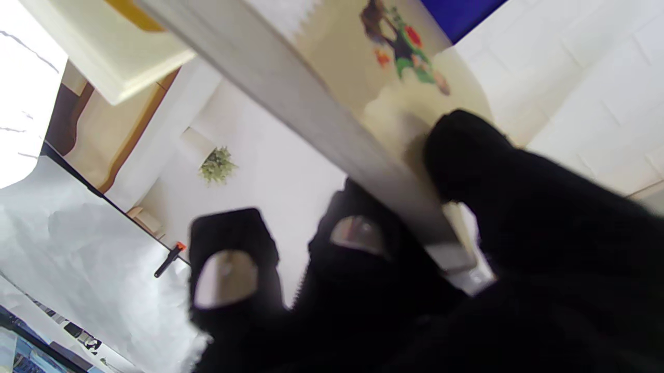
(1) Please report the distance between the lens and pixel 146,106.
(1) 989mm (2) 461mm
Solution: 2
(2) Between pixel 234,122 and pixel 284,241, what's the distance?
(1) 481mm (2) 84mm (3) 269mm (4) 150mm
Solution: 3
(3) Camera-to-pixel 8,46 range?
(1) 244mm (2) 113mm
Solution: 1
(4) Pixel 583,16 and pixel 638,181: which is further from the camera?
(1) pixel 638,181 (2) pixel 583,16
Solution: 1
(5) What's the distance from my viewpoint to pixel 234,122?
(1) 463mm (2) 864mm
Solution: 1
(6) How far is pixel 583,16 away from pixel 8,46?
(1) 1682mm (2) 619mm (3) 1020mm (4) 2772mm
Solution: 2
